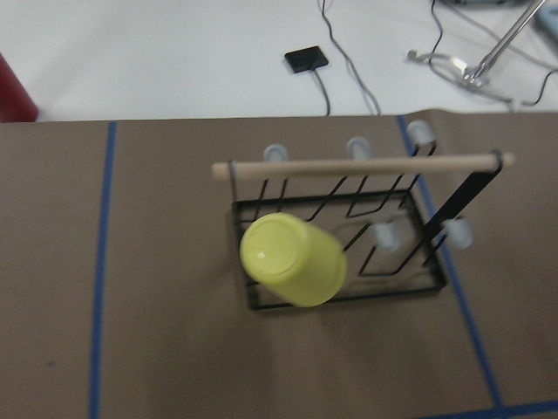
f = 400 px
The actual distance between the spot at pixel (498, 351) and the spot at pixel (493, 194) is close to 193 mm.
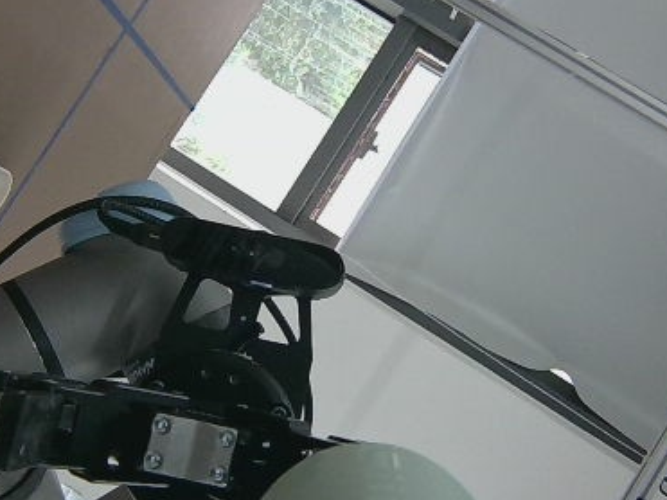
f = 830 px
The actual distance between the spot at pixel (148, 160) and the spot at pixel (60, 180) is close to 272 mm.
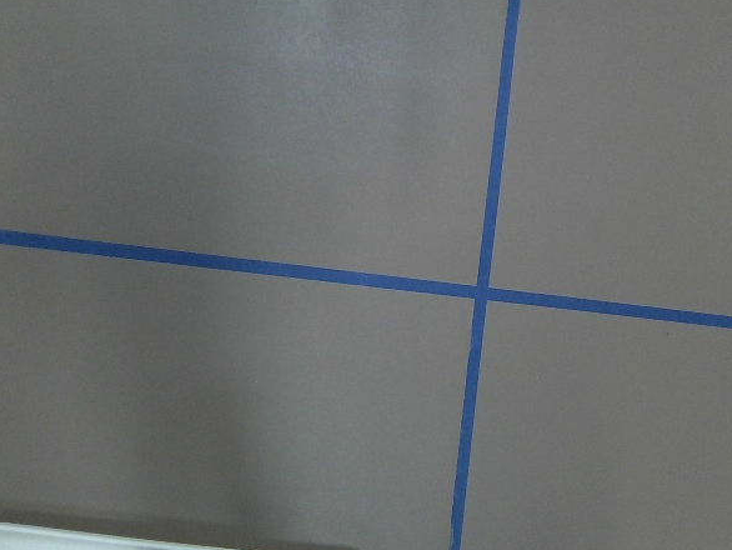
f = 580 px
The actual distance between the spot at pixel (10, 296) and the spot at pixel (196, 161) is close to 161 mm.
